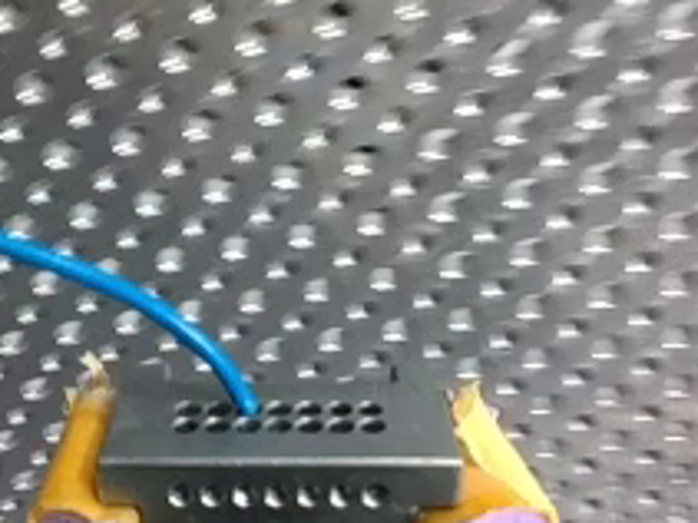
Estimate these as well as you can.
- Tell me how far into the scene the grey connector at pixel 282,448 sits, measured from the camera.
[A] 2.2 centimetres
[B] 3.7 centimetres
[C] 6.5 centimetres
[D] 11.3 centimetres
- D
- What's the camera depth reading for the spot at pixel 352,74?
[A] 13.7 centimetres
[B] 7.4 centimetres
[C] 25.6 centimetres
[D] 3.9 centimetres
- C
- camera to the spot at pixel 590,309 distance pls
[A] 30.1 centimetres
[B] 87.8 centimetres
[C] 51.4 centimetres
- A
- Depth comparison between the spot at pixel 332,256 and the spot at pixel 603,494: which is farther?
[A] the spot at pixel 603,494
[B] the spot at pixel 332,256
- A
